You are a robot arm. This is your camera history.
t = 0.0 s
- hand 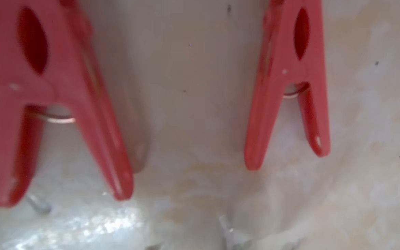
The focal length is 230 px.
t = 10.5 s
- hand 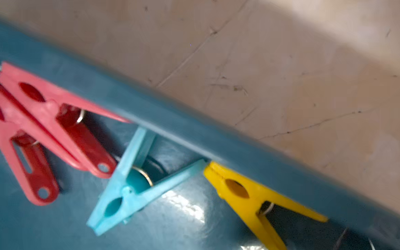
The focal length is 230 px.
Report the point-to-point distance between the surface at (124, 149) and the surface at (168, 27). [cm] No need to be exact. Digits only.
5
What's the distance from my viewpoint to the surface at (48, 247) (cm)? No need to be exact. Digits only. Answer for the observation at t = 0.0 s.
8
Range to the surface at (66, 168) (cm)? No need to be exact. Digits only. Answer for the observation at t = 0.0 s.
8
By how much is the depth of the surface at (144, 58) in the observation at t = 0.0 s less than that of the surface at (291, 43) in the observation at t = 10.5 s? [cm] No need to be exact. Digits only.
3
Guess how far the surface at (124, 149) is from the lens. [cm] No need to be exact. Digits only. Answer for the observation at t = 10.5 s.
12
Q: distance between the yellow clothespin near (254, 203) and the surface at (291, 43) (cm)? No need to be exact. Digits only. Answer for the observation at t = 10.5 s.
7
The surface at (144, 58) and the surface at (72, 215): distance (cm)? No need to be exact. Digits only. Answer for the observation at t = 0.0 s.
5
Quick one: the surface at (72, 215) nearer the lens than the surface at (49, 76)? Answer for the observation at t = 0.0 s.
no
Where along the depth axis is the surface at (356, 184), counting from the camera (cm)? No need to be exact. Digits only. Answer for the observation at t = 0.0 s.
9
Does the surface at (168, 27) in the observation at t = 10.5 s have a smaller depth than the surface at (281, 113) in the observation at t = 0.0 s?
no
